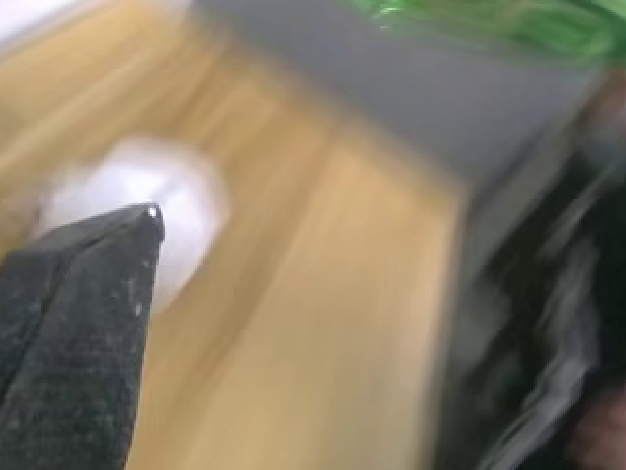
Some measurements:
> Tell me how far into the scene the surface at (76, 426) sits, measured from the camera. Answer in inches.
Estimated at 2.9 inches.
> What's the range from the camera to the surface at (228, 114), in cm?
Depth: 52.7 centimetres.
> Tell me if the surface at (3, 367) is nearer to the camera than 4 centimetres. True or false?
False
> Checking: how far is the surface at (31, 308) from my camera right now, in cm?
I'd say 7.3 centimetres.
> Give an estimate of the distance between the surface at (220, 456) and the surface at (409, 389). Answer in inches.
Around 5.8 inches.
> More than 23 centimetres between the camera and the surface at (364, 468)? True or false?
True
